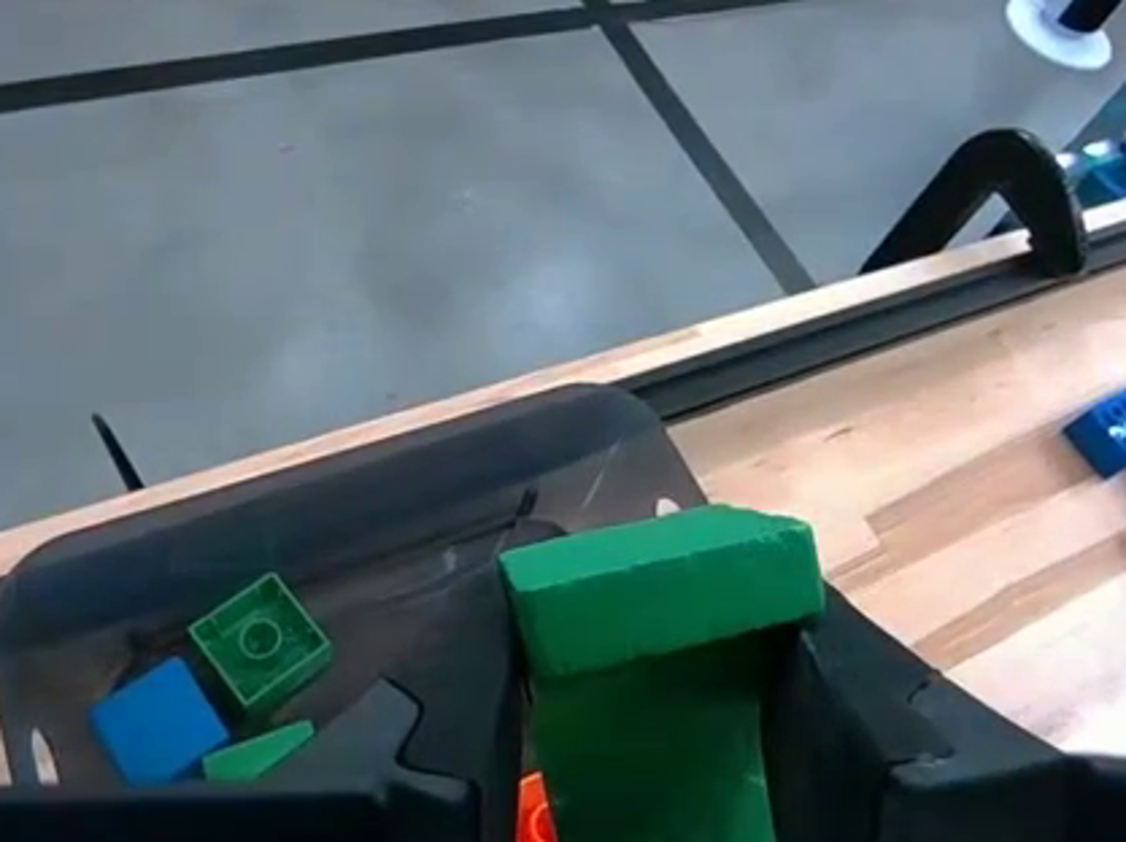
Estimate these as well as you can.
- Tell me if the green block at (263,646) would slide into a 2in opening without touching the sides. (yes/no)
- yes
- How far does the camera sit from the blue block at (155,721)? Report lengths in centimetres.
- The camera is 24.6cm from the blue block at (155,721).
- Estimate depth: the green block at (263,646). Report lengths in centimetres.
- Roughly 27.5cm.
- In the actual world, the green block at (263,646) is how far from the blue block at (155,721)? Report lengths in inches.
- I'd say 1.5in.
